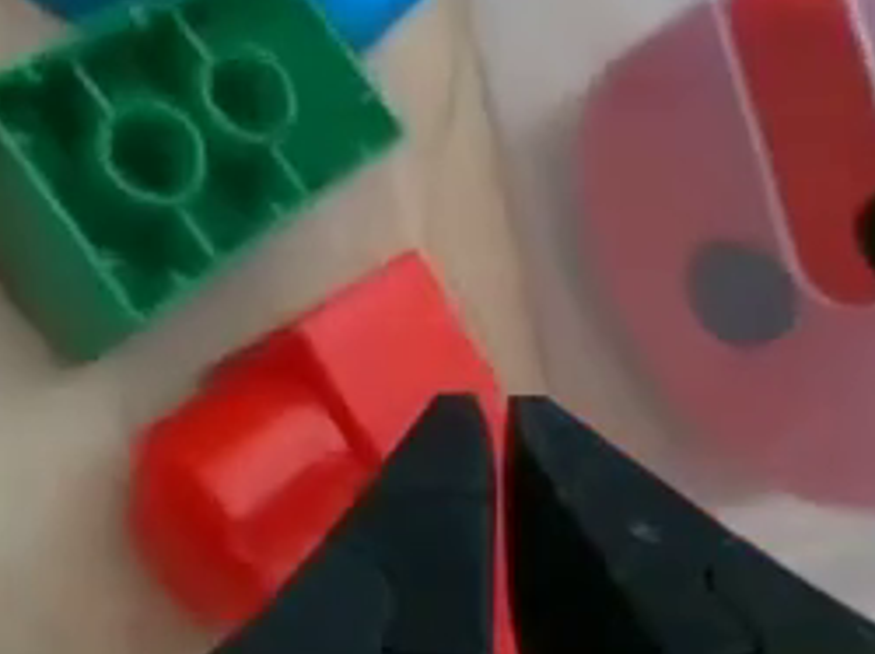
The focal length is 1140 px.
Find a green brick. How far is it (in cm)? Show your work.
Location: (145, 148)
Opposite edges: (78, 30), (238, 255)
Apparent span = √((238 - 78)² + (255 - 30)²) = 276 px
Physical span ≈ 3.0 cm
Depth = focal length × physical span / apparent span = 1140 × 3.0 / 276 = 12.4 cm
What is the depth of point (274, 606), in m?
0.066
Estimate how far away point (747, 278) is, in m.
0.151
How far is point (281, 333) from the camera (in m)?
0.124
